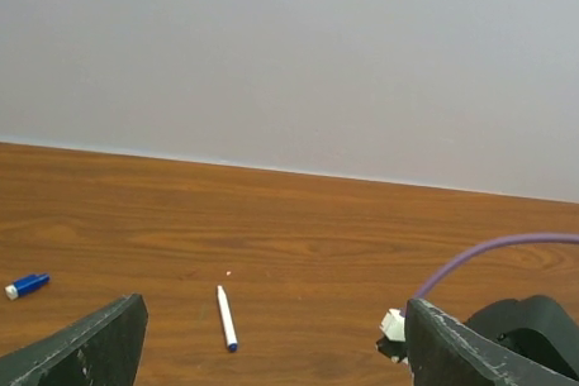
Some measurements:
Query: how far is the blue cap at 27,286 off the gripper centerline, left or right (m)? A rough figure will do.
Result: left 0.26 m
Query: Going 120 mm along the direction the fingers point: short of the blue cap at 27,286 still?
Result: yes
